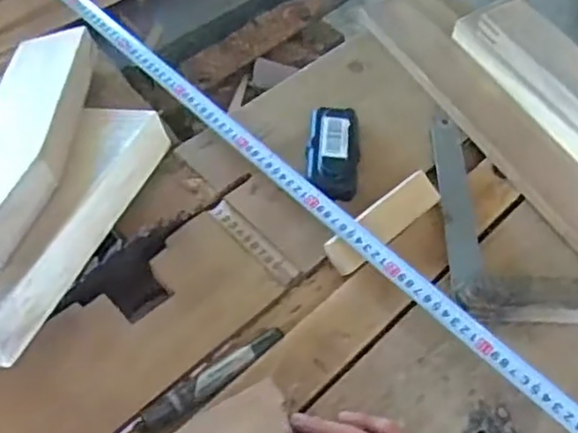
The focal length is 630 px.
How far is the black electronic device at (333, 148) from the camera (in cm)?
62.8
